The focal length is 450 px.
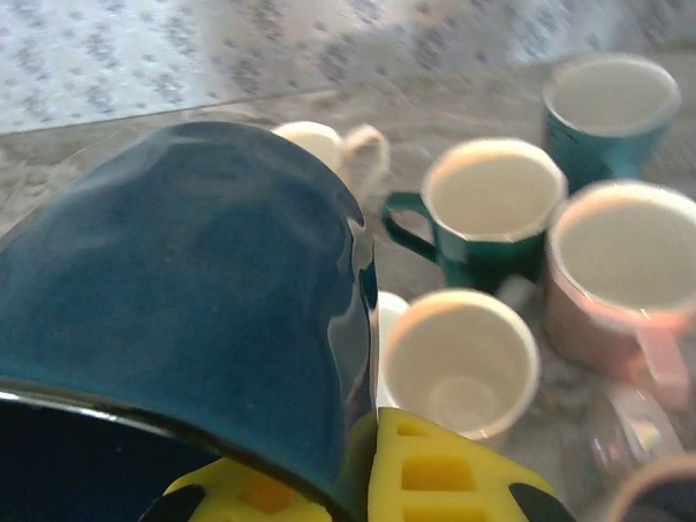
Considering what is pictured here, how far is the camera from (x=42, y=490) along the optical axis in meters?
0.102

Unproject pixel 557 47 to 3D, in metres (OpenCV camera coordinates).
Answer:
(0.231, -0.235, 0.492)

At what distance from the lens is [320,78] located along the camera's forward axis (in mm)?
565

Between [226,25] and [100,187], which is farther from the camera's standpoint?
[226,25]

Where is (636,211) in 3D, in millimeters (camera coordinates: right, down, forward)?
(161, -28, 247)

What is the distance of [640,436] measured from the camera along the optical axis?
0.194m

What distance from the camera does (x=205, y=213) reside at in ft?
0.254

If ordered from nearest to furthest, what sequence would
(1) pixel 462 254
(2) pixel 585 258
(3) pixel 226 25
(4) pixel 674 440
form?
1. (4) pixel 674 440
2. (2) pixel 585 258
3. (1) pixel 462 254
4. (3) pixel 226 25

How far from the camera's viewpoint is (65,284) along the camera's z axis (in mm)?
61

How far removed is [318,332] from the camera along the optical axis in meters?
0.074

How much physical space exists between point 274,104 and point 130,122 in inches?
8.94

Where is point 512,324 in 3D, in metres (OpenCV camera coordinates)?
(0.086, 0.033, 0.235)

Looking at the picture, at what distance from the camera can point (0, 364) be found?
51 millimetres

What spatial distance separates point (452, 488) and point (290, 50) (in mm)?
557

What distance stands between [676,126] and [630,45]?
5.07 inches

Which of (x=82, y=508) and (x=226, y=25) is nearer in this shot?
(x=82, y=508)

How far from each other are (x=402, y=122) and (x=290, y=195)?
0.442 metres

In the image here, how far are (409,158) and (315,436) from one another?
1.422 feet

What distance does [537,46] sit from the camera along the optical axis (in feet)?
1.621

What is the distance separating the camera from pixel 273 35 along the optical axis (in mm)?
527

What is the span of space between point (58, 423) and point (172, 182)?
0.067m

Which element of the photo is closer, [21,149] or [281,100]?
[281,100]

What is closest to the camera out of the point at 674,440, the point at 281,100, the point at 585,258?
the point at 674,440
